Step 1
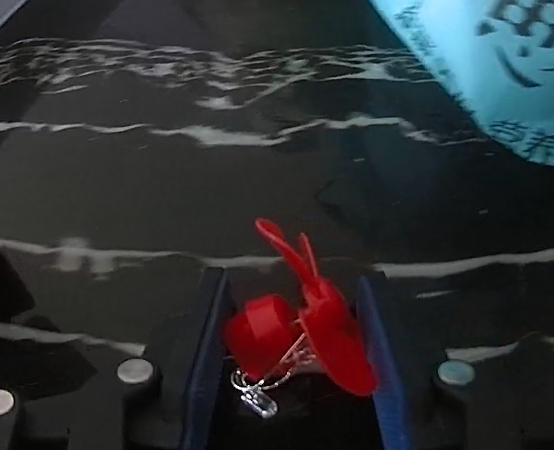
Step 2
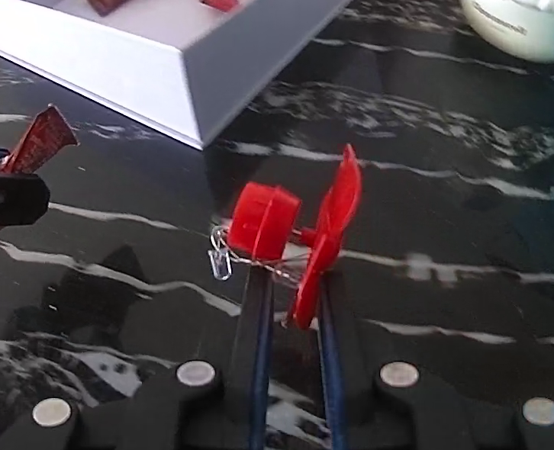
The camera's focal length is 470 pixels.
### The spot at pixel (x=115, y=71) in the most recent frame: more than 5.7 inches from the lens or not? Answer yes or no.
yes

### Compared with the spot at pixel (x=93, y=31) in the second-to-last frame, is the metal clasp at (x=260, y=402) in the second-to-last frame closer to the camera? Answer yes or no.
yes

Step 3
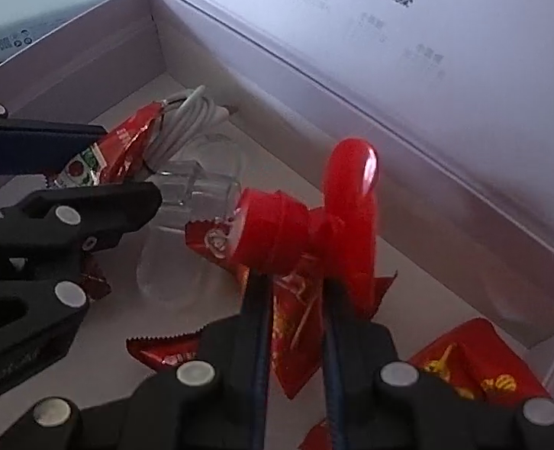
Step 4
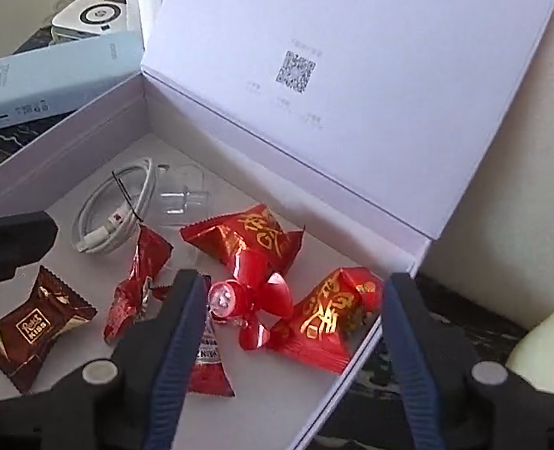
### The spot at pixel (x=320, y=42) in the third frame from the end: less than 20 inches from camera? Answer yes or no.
yes

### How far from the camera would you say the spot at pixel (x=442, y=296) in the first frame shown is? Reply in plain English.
The depth of the spot at pixel (x=442, y=296) in the first frame shown is 5.5 inches.

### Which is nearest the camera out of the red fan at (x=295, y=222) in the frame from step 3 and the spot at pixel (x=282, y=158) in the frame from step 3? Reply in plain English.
Looking at the red fan at (x=295, y=222) in the frame from step 3 and the spot at pixel (x=282, y=158) in the frame from step 3, what sits nearer the lens is the red fan at (x=295, y=222) in the frame from step 3.

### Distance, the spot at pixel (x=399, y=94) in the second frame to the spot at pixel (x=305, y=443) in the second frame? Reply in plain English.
The 3D distance between the spot at pixel (x=399, y=94) in the second frame and the spot at pixel (x=305, y=443) in the second frame comes to 7.4 inches.

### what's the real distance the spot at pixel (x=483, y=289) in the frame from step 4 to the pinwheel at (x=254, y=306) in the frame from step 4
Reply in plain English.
The real-world distance between the spot at pixel (x=483, y=289) in the frame from step 4 and the pinwheel at (x=254, y=306) in the frame from step 4 is approximately 5.7 inches.

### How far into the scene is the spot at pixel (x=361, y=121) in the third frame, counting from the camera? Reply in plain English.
Measured from the camera, the spot at pixel (x=361, y=121) in the third frame is 5.7 inches away.

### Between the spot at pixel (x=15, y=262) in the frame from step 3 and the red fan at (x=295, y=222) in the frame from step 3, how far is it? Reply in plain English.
A string stretched from the red fan at (x=295, y=222) in the frame from step 3 to the spot at pixel (x=15, y=262) in the frame from step 3 would measure 2.5 inches.

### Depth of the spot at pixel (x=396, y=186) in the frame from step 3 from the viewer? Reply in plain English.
The spot at pixel (x=396, y=186) in the frame from step 3 is at a depth of 6.0 inches.

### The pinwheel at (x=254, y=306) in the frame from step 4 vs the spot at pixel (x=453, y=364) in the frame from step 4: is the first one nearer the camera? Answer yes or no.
no

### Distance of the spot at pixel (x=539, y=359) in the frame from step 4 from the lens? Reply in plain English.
From the look of it, the spot at pixel (x=539, y=359) in the frame from step 4 is 7.9 inches from the camera.

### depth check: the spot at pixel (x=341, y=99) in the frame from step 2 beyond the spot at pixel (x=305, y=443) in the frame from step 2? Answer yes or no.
yes

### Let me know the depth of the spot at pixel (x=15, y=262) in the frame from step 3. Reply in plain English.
The image puts the spot at pixel (x=15, y=262) in the frame from step 3 at a depth of 3.6 inches.

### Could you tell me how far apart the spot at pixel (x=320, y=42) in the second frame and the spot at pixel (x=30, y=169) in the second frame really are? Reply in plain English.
Going straight from the spot at pixel (x=320, y=42) in the second frame to the spot at pixel (x=30, y=169) in the second frame covers 7.8 inches.

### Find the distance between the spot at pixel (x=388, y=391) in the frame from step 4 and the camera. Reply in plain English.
The spot at pixel (x=388, y=391) in the frame from step 4 lies at roughly 9.9 inches from the camera.

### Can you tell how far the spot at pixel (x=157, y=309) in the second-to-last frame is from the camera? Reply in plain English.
The spot at pixel (x=157, y=309) in the second-to-last frame is at a depth of 6.6 inches.

